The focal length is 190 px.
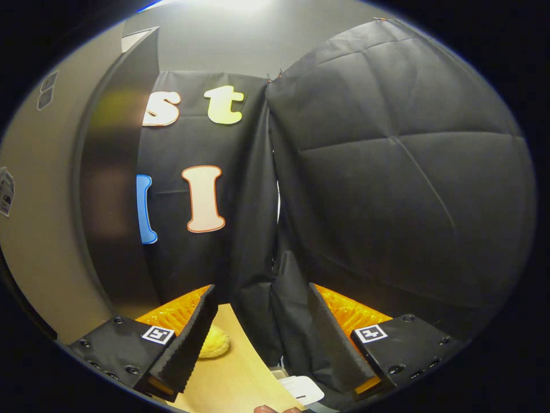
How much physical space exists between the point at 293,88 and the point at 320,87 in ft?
0.59

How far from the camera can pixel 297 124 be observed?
0.61 metres

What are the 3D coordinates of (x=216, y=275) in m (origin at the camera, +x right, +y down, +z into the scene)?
(-0.269, 0.364, 0.777)

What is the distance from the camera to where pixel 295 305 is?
746mm

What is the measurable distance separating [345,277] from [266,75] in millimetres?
1184

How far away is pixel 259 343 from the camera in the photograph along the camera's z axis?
824 mm

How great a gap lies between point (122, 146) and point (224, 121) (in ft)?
1.77

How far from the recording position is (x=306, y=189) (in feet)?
2.05

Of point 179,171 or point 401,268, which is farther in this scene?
point 179,171

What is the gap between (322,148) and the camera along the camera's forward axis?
1.686 feet

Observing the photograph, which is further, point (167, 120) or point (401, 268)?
point (167, 120)

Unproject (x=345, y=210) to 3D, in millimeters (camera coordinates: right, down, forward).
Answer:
(190, 10, 468)

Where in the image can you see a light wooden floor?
(232,378)

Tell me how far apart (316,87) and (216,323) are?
3.546 ft

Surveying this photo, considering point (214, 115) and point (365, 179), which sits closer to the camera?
point (365, 179)

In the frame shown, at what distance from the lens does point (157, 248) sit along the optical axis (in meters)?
0.63

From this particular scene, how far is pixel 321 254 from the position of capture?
59.2 cm

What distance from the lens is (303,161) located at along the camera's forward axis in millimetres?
610
